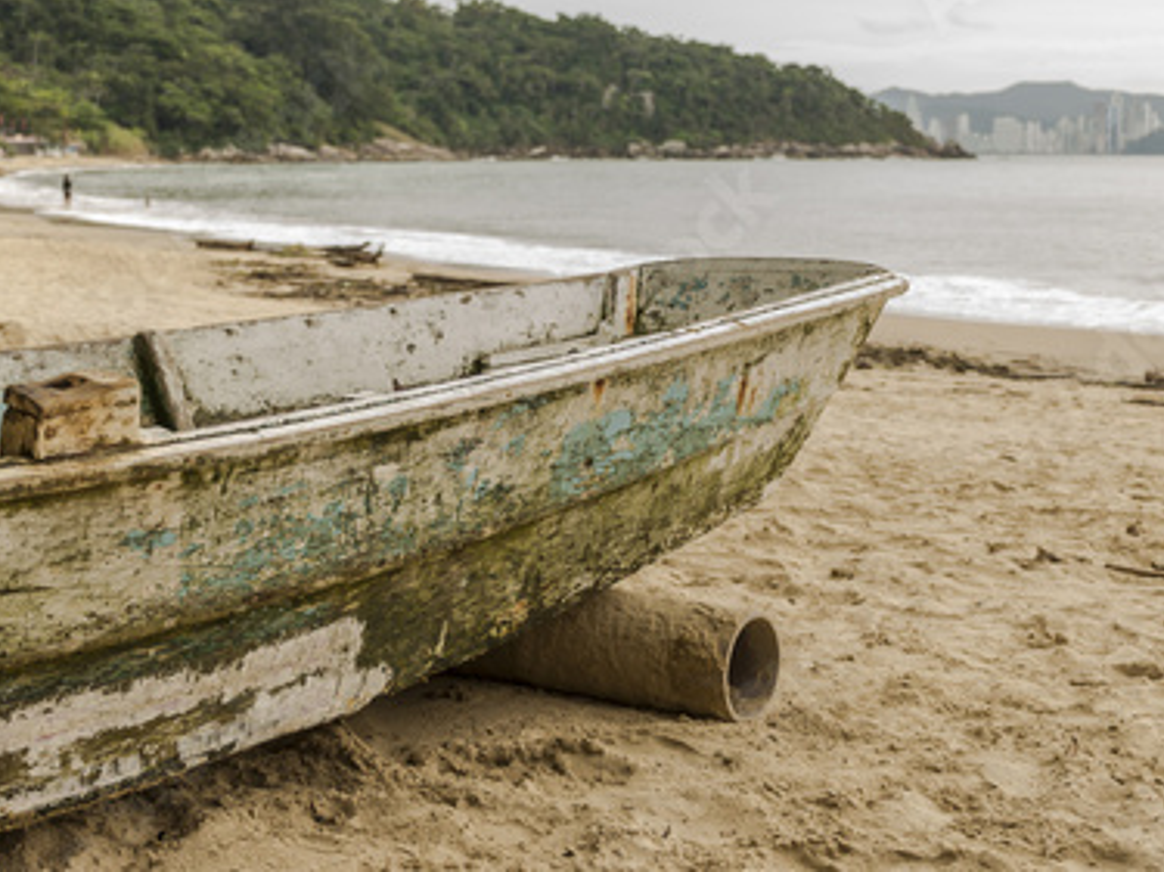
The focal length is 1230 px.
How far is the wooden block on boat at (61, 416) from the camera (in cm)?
233.0
